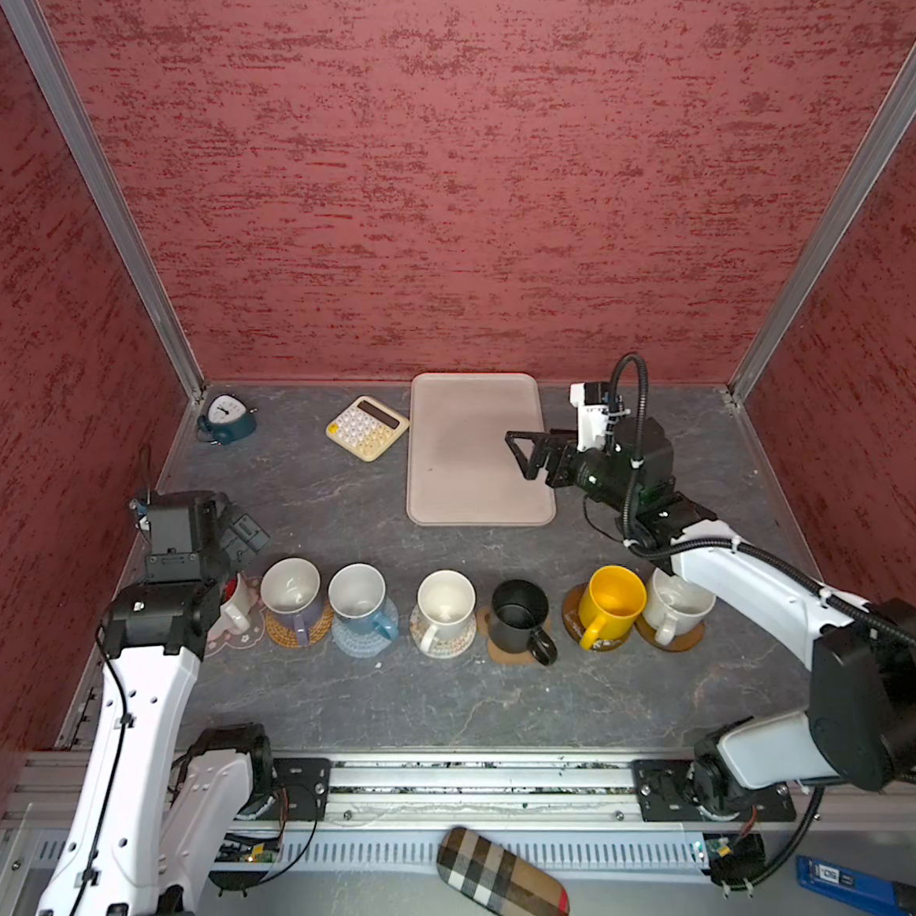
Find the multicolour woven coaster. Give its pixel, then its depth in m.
(443, 647), 0.875 m
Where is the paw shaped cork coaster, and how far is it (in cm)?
(498, 658), 87.1 cm
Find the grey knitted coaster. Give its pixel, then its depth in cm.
(372, 644), 88.3 cm
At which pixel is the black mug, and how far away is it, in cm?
(518, 607), 90.1 cm
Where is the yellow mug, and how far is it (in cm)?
(611, 601), 90.0 cm
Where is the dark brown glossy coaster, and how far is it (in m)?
(570, 610), 0.915 m
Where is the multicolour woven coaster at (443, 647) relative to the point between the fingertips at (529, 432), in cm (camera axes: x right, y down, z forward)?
-12.6, 32.8, 3.5
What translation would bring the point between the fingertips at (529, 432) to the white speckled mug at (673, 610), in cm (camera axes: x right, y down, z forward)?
20.1, 25.3, -2.6
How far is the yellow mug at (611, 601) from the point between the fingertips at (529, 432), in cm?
30.5
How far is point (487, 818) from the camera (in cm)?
74.7
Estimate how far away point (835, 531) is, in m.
0.981
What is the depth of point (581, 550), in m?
0.991
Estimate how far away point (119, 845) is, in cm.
39.9
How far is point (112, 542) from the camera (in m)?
0.985
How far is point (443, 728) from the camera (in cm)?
81.2
